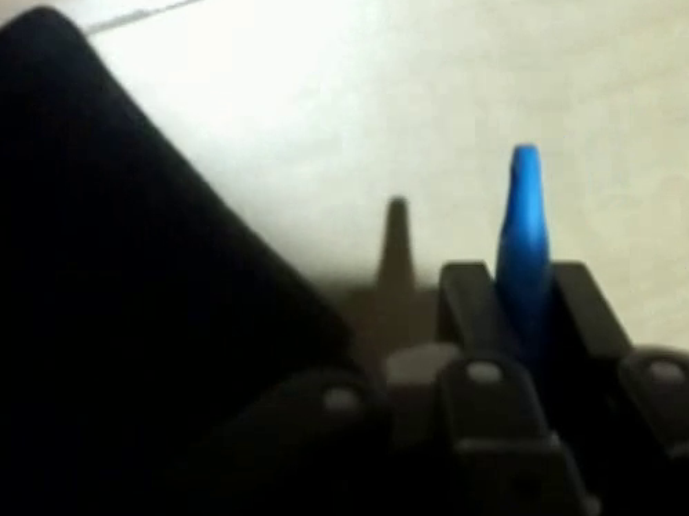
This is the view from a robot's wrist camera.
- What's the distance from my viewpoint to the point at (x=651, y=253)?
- approx. 234 millimeters
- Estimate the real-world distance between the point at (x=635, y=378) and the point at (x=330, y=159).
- approx. 102 millimeters
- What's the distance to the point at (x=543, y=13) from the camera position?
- approx. 223 millimeters
